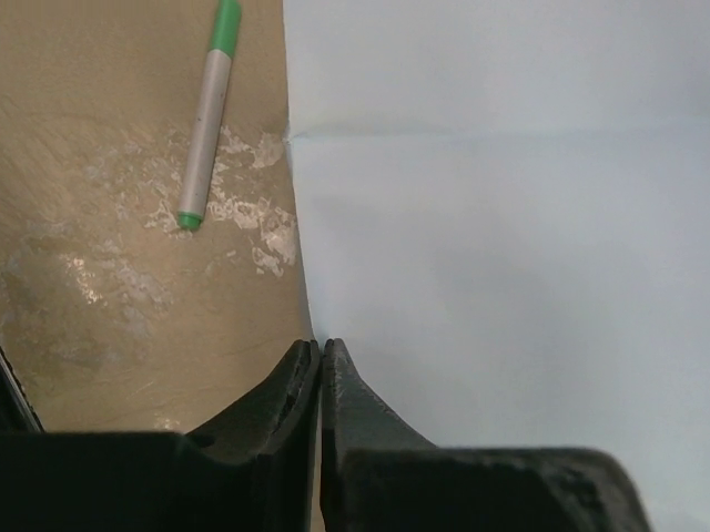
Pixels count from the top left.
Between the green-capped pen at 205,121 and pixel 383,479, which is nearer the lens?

pixel 383,479

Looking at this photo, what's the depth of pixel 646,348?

roughly 23.9 cm

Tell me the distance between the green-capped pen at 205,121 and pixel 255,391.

roughly 18.4 cm

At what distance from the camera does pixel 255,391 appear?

roughly 9.9 cm

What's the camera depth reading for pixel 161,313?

roughly 24.3 cm

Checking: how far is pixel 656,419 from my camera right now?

roughly 23.3 cm

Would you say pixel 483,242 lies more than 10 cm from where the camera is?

yes

